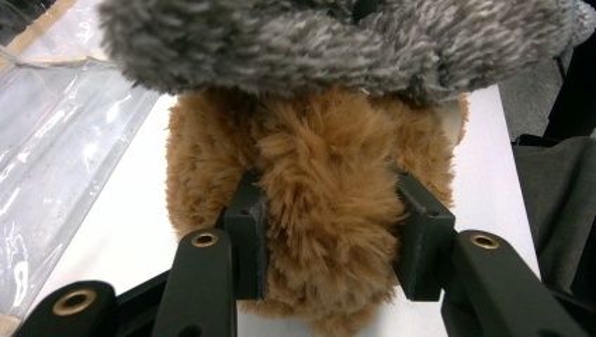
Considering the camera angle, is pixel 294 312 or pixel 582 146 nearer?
pixel 294 312

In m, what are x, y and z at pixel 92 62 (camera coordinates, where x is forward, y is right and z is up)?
(0.321, -0.219, 0.113)

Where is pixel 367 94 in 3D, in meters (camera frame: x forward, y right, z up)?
(0.078, 0.018, 0.019)

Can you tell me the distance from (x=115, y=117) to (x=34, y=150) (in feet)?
0.237

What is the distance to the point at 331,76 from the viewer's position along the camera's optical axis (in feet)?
0.238

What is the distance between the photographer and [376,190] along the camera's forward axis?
0.261 ft

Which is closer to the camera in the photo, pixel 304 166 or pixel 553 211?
pixel 304 166

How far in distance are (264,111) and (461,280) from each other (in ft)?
0.198

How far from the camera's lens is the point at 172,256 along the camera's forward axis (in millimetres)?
195

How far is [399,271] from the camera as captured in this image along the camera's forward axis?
82mm

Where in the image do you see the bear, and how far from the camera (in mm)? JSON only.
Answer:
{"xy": [331, 232], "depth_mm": 76}

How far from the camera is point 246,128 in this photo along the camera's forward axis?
8.9 centimetres

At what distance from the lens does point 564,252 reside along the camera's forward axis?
25.9 centimetres

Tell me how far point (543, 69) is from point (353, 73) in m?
1.428

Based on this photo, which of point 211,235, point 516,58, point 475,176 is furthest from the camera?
point 475,176

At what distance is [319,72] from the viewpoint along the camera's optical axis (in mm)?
71

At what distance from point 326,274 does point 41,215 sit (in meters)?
0.245

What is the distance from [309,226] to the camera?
7.7 centimetres
